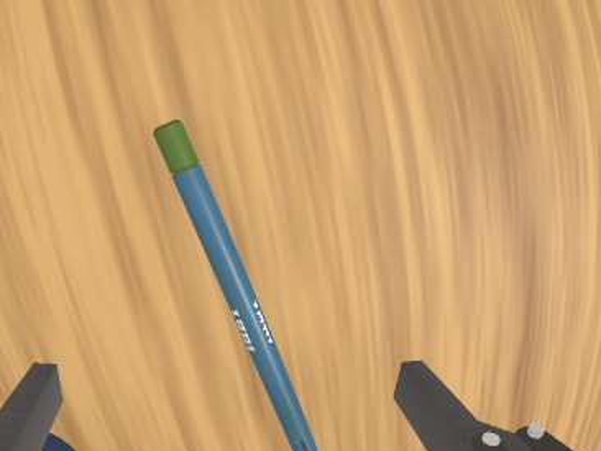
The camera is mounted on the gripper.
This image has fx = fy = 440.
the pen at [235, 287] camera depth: 4.9 inches.
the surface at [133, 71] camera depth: 4.5 inches.
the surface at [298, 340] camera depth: 5.6 inches.
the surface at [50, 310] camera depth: 4.9 inches.
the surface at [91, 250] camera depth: 4.8 inches.
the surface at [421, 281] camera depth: 5.7 inches.
